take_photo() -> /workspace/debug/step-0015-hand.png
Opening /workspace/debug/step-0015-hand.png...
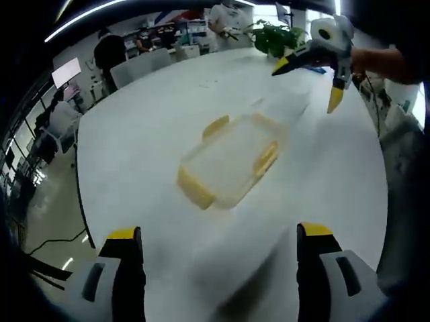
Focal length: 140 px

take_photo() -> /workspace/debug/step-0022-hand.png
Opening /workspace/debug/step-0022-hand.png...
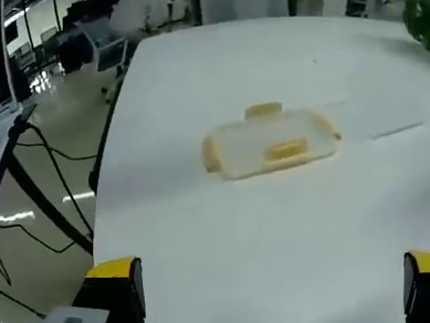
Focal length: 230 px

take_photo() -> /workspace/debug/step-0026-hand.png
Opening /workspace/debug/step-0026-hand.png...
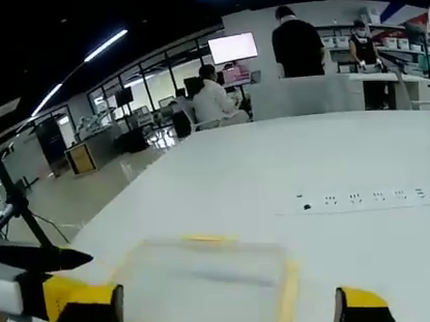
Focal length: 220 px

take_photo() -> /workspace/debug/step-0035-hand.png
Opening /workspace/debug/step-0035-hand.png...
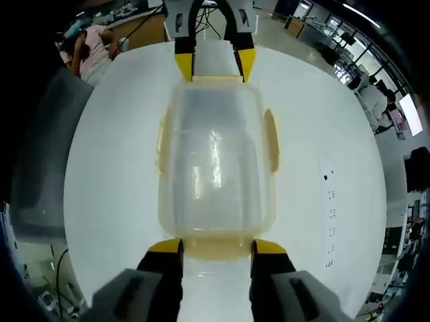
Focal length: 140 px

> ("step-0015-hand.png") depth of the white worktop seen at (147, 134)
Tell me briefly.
10.8 inches.
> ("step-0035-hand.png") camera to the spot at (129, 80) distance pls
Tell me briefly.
It's 9.9 inches away.
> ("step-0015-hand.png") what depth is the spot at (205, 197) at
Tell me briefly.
It's about 7.0 inches away.
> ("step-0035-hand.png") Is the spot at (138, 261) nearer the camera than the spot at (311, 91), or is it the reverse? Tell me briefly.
The spot at (138, 261) is closer.
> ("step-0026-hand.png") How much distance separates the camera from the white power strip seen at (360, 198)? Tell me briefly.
Close to 11.3 inches.
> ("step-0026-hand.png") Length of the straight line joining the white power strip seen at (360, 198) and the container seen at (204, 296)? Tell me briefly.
Close to 10.8 inches.
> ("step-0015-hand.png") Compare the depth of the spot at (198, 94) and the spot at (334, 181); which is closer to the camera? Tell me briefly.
That would be the spot at (334, 181).
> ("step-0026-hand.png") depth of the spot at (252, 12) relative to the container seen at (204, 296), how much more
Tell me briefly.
Roughly 149.3 inches.
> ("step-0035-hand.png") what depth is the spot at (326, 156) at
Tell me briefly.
Approximately 10.0 inches.
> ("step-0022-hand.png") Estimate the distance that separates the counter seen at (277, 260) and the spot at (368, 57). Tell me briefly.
About 25.7 inches, straight-line.
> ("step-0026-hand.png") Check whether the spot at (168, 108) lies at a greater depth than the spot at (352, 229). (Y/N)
Y.
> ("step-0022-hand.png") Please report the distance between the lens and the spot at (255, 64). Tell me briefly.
21.4 inches, roughly.
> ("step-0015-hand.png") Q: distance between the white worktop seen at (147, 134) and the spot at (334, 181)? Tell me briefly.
They're about 14.4 inches apart.
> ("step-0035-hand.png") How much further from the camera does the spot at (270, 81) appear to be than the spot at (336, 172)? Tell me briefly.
Depth difference is 1.5 inches.
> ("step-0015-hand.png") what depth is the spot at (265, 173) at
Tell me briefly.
It's roughly 7.7 inches from the lens.
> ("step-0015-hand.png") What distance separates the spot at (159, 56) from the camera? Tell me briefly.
28.9 inches.
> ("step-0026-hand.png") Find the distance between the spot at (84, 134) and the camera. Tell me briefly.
Around 176.2 inches.
